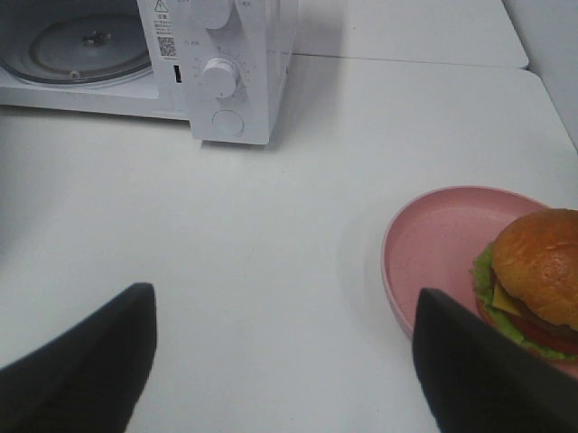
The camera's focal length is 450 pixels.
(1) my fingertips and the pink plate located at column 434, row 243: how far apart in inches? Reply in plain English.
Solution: That's about 13.6 inches.
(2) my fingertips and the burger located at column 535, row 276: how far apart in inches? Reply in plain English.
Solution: That's about 9.8 inches.
